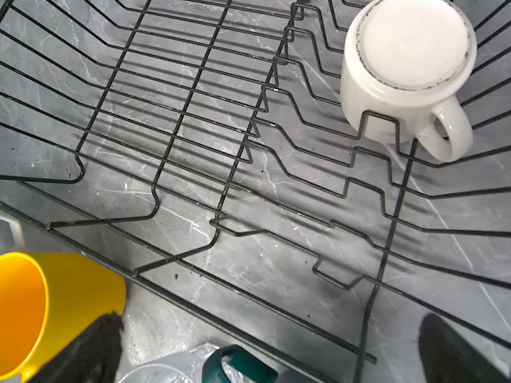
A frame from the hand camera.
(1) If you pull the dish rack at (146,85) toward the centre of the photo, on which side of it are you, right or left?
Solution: Right
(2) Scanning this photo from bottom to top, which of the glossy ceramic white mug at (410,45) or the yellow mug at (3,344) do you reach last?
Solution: The glossy ceramic white mug
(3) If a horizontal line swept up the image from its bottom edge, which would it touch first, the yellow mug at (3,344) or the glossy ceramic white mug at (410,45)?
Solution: The yellow mug
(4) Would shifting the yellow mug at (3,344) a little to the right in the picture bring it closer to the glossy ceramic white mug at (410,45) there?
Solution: Yes
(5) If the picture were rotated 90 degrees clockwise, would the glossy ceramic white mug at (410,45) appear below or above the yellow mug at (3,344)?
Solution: Below
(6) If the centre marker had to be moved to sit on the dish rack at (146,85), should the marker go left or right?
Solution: Left
